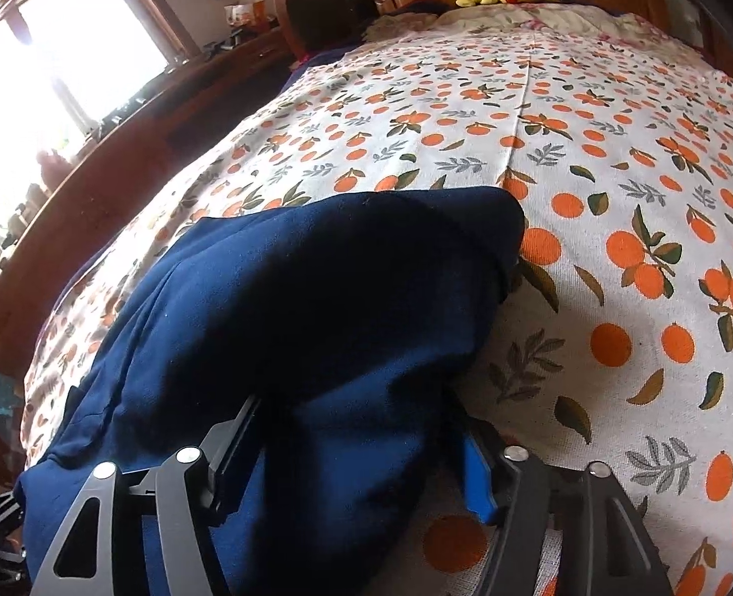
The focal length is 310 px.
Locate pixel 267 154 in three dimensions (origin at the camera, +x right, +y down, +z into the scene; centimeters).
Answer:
(-13.1, -19.5, 37.1)

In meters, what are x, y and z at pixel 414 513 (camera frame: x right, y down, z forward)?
(0.018, 0.076, 0.090)

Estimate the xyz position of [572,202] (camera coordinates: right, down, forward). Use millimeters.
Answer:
(127, -60, 154)

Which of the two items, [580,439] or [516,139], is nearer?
[580,439]

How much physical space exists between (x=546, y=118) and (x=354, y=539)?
33.1cm

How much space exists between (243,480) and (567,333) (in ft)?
0.445

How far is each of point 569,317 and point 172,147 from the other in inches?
52.82

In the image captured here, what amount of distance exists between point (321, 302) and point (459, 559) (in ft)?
0.342

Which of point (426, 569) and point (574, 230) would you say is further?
point (574, 230)

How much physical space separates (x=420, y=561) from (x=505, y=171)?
22.5 cm

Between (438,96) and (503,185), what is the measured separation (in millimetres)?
219

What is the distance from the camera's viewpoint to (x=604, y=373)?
9.6 centimetres

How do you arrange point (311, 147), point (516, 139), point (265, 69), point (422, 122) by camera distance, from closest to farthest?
1. point (516, 139)
2. point (422, 122)
3. point (311, 147)
4. point (265, 69)

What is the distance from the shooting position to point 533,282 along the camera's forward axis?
0.134m

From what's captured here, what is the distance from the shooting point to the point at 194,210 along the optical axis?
0.346 m

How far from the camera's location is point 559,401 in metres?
0.098

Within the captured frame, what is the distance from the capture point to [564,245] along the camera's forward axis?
140mm

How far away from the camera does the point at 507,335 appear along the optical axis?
0.124 meters

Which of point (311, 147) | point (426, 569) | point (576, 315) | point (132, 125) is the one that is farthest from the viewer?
point (132, 125)

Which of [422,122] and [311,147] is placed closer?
[422,122]

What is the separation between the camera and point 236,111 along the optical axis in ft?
3.704

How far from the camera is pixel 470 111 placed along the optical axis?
264mm

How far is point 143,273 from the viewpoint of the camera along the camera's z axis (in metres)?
0.303
